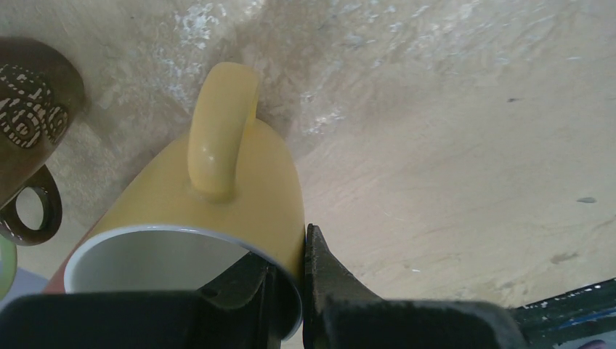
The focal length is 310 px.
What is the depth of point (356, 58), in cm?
17.0
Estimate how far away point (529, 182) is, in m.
0.227
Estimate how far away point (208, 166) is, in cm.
9.1
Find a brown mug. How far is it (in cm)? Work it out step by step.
Pixel: (41, 83)
Edge pixels: (42, 43), (42, 242)
Size in the image = 242 − 43 = 199 px
Physical size ≈ 10.2 cm
Depth = focal length × physical size / size in the image = 310 × 10.2 / 199 = 15.9 cm
